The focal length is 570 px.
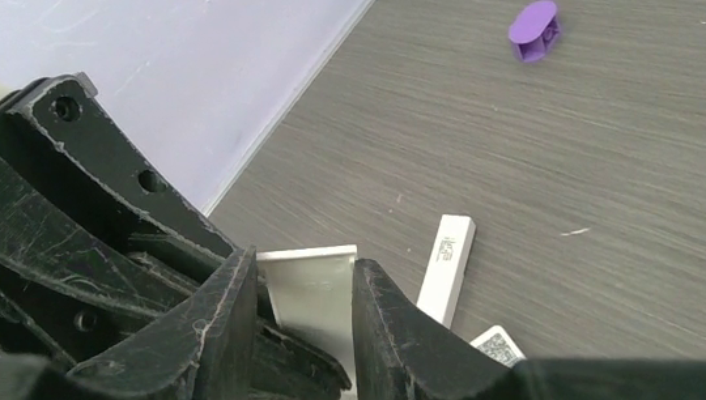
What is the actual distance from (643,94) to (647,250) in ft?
0.551

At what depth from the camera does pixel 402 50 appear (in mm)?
757

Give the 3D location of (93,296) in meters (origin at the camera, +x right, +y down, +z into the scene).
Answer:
(-0.070, 0.026, 0.146)

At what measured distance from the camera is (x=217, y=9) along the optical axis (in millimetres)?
744

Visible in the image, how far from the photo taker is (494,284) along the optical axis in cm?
53.1

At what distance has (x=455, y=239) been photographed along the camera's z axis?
0.545 m

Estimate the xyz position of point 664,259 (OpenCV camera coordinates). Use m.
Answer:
(0.255, 0.049, 0.479)

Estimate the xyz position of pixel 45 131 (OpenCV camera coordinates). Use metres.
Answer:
(-0.087, -0.019, 0.154)

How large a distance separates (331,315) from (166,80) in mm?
646

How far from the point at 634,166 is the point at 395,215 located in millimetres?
234

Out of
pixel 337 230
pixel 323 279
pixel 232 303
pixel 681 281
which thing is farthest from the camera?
pixel 337 230

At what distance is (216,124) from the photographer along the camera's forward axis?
0.804 meters

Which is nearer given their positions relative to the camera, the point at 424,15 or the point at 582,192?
the point at 582,192

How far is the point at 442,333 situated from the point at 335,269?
0.195ft

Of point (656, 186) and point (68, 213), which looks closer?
point (68, 213)

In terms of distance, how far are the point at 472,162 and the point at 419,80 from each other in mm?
155

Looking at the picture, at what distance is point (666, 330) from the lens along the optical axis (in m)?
0.451

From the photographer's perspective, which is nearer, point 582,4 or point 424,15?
point 582,4

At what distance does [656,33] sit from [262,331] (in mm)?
592

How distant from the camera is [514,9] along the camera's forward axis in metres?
0.705

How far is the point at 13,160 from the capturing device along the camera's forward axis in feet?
0.500

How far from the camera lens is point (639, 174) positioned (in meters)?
0.526

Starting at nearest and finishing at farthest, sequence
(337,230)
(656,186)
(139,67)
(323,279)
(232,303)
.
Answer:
(232,303) < (323,279) < (656,186) < (337,230) < (139,67)
